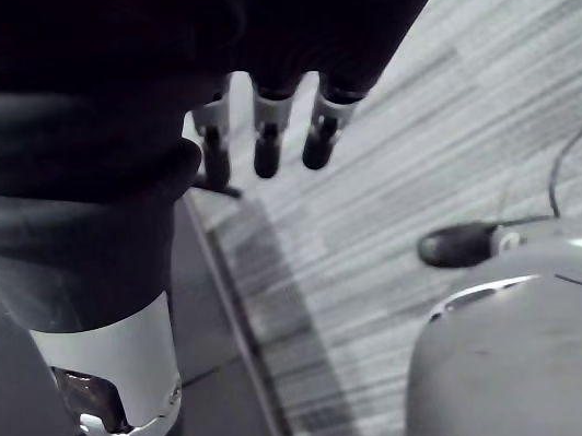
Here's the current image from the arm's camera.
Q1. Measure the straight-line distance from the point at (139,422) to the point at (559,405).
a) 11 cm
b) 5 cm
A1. a

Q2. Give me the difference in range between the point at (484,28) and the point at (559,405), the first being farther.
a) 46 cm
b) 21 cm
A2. a

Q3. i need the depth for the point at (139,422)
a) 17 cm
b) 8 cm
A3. b

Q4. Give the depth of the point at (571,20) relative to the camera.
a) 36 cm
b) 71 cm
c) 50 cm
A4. c

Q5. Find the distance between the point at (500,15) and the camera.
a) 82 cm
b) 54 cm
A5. b

